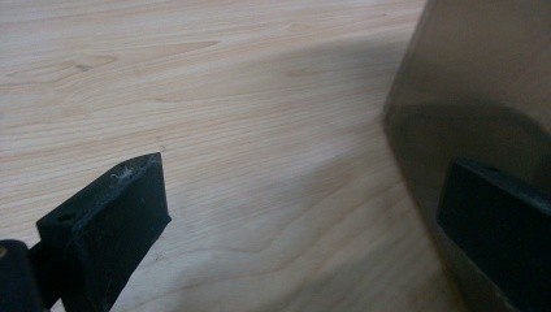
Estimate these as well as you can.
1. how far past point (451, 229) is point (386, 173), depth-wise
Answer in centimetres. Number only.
7.5
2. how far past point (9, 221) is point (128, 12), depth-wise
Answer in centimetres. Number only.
11.0
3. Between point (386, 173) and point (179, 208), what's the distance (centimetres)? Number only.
11.2
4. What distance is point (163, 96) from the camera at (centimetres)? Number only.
17.6
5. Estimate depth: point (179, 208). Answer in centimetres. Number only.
13.3
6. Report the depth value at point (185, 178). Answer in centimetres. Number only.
14.3
